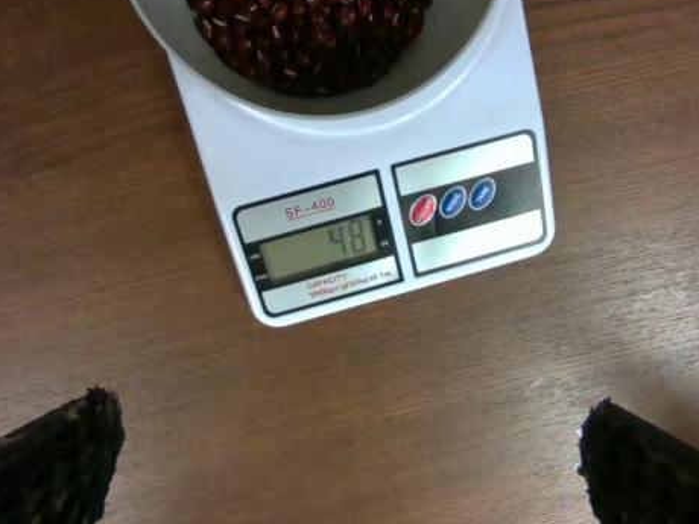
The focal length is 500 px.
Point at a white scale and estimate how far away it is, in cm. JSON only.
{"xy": [392, 207], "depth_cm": 22.7}
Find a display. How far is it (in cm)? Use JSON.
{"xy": [341, 243], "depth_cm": 22.9}
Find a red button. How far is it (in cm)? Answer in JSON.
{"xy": [426, 205], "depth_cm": 22.9}
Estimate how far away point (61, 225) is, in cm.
23.3
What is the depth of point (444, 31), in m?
0.174
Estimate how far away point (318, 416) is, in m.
0.263
